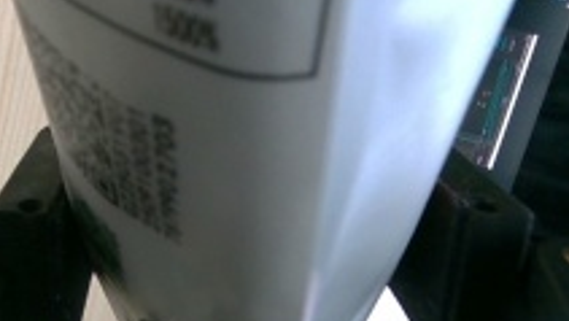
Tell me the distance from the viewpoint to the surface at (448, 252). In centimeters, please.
8.0 cm

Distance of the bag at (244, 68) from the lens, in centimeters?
4.5 cm

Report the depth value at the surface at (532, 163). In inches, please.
83.1 in

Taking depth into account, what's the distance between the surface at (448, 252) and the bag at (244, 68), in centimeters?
4.6 cm

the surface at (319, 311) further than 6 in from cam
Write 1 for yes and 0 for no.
0

